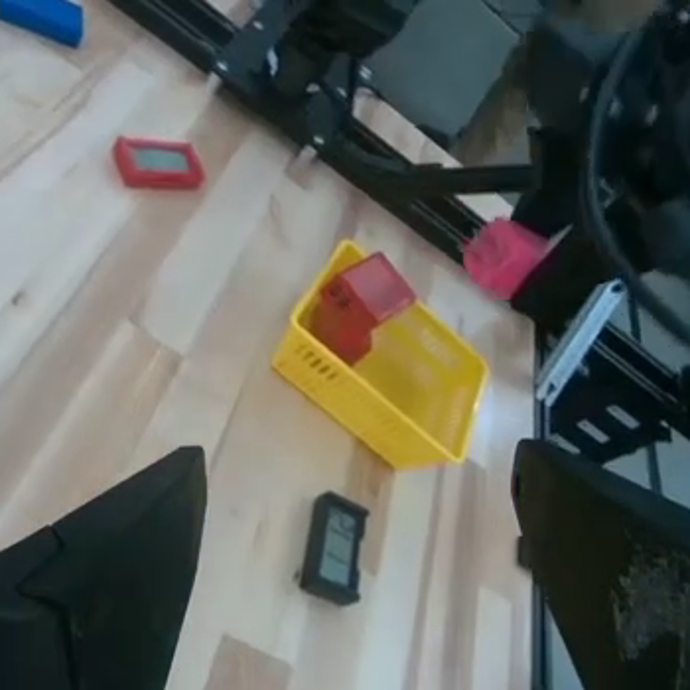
Jaw opening for the pink block @ (505, 253)? I need it in mm. Roughly is fine. Leave out the unit. 35
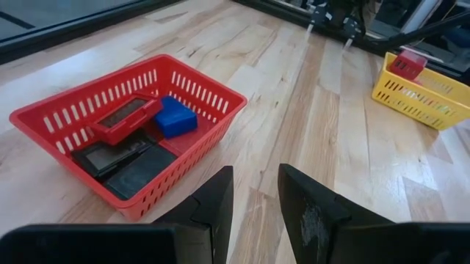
Jaw opening for the blue block @ (175, 119)? I need it in mm. Roughly is fine. Leave out the unit. 35
